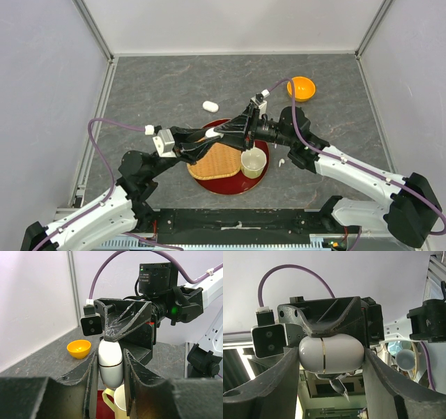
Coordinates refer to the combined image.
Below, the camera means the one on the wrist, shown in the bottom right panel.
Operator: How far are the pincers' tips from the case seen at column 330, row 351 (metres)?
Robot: Distance is 0.017 metres.
